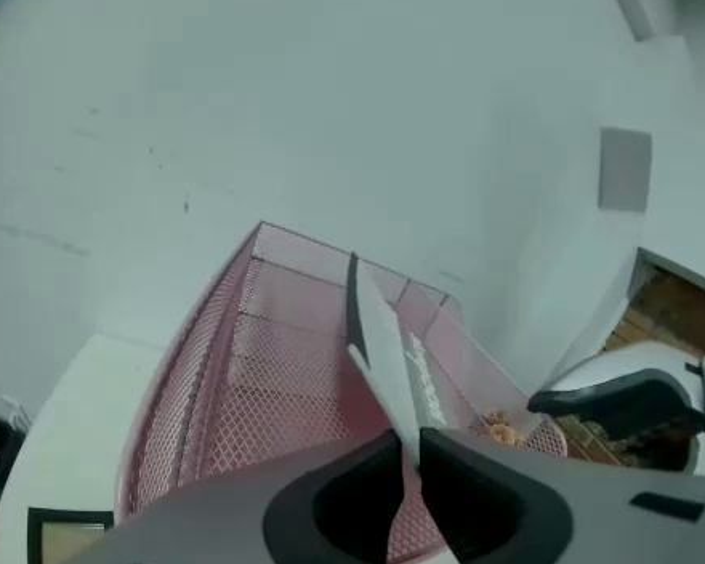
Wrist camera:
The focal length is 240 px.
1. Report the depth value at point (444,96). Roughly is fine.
33 cm
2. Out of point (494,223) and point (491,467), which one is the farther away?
point (494,223)
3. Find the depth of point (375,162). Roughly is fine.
35 cm
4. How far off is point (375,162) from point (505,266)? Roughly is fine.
37 cm
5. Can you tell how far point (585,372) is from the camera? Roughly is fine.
8 cm
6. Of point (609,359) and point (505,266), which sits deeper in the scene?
point (505,266)
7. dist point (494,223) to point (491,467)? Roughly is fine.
49 cm
